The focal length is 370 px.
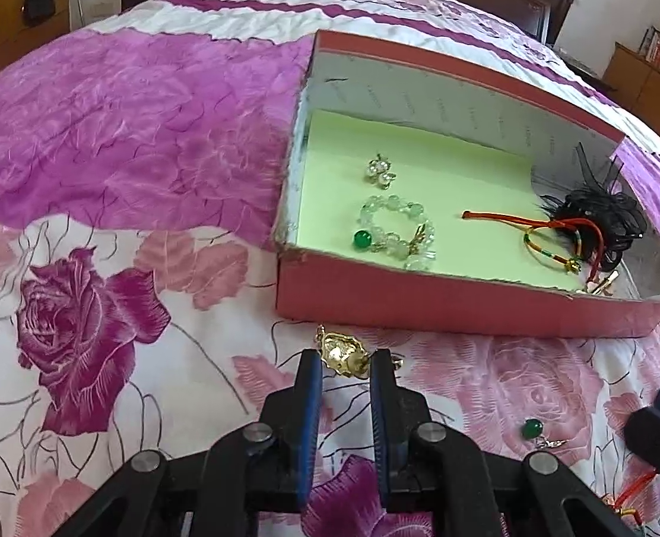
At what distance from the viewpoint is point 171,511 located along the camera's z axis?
6.1cm

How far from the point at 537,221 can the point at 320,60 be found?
7.38 inches

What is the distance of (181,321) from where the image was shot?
14.3 centimetres

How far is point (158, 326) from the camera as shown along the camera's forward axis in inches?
5.45

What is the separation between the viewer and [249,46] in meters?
0.405

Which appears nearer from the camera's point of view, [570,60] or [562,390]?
[562,390]

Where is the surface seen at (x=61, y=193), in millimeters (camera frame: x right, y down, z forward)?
(-171, -48, 182)

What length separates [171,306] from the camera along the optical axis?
5.77 inches

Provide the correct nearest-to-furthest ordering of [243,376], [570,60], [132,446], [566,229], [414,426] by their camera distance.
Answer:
1. [414,426]
2. [132,446]
3. [243,376]
4. [566,229]
5. [570,60]

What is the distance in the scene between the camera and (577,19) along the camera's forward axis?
140.3cm

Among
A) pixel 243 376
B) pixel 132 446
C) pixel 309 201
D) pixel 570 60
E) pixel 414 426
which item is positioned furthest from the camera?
pixel 570 60

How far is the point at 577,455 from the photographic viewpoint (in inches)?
5.19

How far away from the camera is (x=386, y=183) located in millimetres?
233

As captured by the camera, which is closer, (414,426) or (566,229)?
(414,426)

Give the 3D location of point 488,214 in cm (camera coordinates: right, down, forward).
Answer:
(10.9, -3.7, 23.2)

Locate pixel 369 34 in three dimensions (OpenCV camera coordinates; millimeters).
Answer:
(63, -393, 520)

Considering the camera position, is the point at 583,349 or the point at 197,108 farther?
the point at 197,108

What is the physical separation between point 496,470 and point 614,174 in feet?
1.020

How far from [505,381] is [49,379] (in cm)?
20.8

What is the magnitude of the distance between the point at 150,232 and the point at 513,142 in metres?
0.271

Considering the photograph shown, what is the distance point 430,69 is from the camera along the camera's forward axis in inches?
8.46

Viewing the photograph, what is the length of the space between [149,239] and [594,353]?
0.262 m

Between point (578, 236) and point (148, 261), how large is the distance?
27.6 cm
